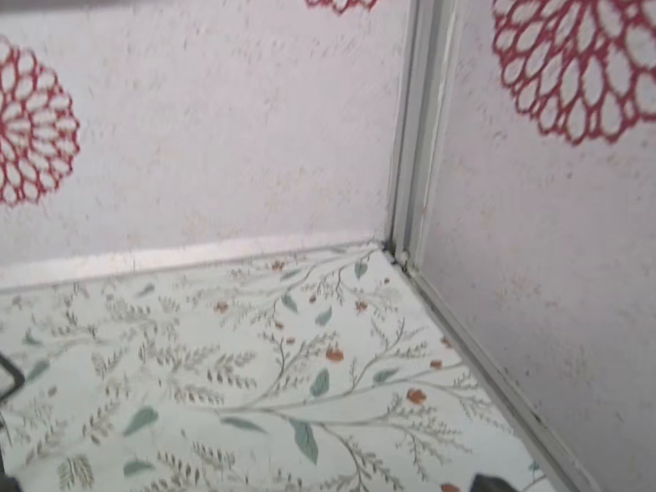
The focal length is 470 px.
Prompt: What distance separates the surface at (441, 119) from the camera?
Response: Roughly 53.6 cm

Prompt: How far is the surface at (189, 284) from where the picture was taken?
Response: Roughly 49.8 cm

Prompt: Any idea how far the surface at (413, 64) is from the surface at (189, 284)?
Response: Roughly 32.9 cm

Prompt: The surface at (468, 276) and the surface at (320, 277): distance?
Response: Roughly 15.7 cm

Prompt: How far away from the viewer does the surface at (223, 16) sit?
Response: Roughly 45.7 cm

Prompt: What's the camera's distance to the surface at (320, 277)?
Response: Roughly 52.4 cm

